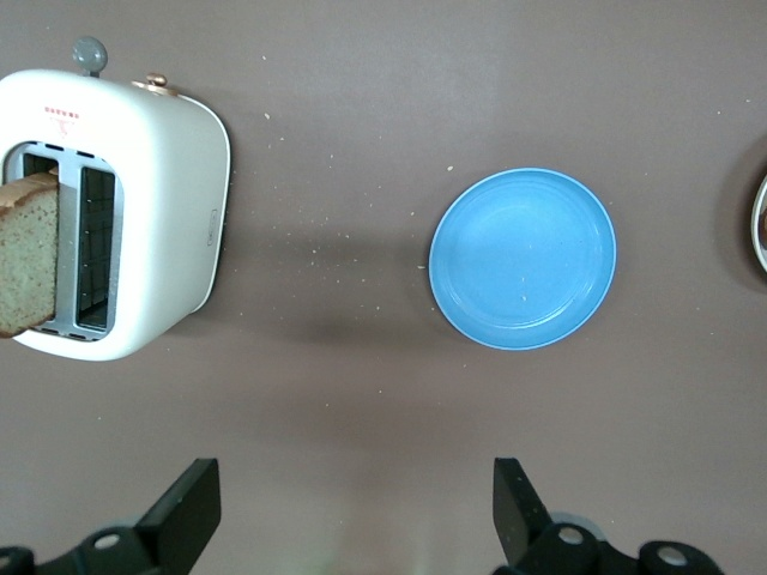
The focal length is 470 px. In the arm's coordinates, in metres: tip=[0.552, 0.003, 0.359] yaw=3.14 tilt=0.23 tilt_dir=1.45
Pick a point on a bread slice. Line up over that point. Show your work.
Bread slice: pixel (30, 198)
Spot straight below the gripper: (386, 244)
Gap right in the image ≈ -0.238 m
Gap up in the image ≈ 0.079 m
Image right, in the arm's axes = (cos(yaw), sin(yaw)) = (cos(3.14), sin(3.14)) = (-1.000, 0.002)
Image up, in the arm's axes = (-sin(yaw), cos(yaw)) = (-0.002, -1.000)
Move = gap right · image right + gap up · image up = -0.238 · (-1.000, 0.002) + 0.079 · (-0.002, -1.000) = (0.238, -0.079) m
Target = tip + move = (0.552, 0.003) + (0.238, -0.079) = (0.790, -0.076) m
Distance to move = √(0.238² + (-0.079)²) = 0.251 m
Lined up already (within 0.02 m)? 0.251 ≥ 0.02, so no
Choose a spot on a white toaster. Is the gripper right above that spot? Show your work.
White toaster: pixel (139, 152)
Spot straight below the gripper: (386, 244)
Gap right in the image ≈ -0.171 m
Gap up in the image ≈ 0.107 m
Image right, in the arm's axes = (cos(yaw), sin(yaw)) = (cos(3.14), sin(3.14)) = (-1.000, 0.002)
Image up, in the arm's axes = (-sin(yaw), cos(yaw)) = (-0.002, -1.000)
Move = gap right · image right + gap up · image up = -0.171 · (-1.000, 0.002) + 0.107 · (-0.002, -1.000) = (0.171, -0.107) m
Target = tip + move = (0.552, 0.003) + (0.171, -0.107) = (0.723, -0.104) m
Distance to move = √(0.171² + (-0.107)²) = 0.202 m
Lined up (within 0.02 m)? 0.202 ≥ 0.02, so no
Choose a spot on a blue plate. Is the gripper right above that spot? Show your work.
Blue plate: pixel (523, 256)
Spot straight below the gripper: (386, 244)
Gap right in the image ≈ 0.150 m
Gap up in the image ≈ -0.015 m
Image right, in the arm's axes = (cos(yaw), sin(yaw)) = (cos(3.14), sin(3.14)) = (-1.000, 0.002)
Image up, in the arm's axes = (-sin(yaw), cos(yaw)) = (-0.002, -1.000)
Move = gap right · image right + gap up · image up = 0.150 · (-1.000, 0.002) + (-0.015) · (-0.002, -1.000) = (-0.150, 0.015) m
Target = tip + move = (0.552, 0.003) + (-0.150, 0.015) = (0.402, 0.018) m
Distance to move = √((-0.150)² + 0.015²) = 0.151 m
Lined up (within 0.02 m)? 0.151 ≥ 0.02, so no
